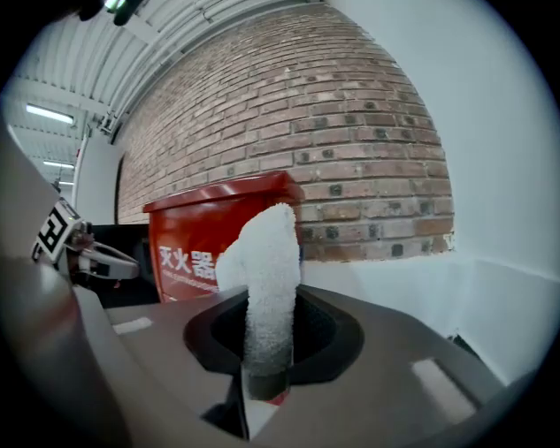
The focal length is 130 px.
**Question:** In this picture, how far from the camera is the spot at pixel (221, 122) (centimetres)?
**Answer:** 47.9 cm.

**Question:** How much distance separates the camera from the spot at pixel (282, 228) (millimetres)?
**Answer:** 87 mm.

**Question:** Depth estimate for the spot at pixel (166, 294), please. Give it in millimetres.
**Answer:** 235 mm.

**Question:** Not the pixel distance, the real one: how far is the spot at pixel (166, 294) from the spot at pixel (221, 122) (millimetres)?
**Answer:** 668 mm.

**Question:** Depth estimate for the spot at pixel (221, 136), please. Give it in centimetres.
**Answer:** 48.2 cm.

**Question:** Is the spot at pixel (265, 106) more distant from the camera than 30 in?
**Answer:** No.

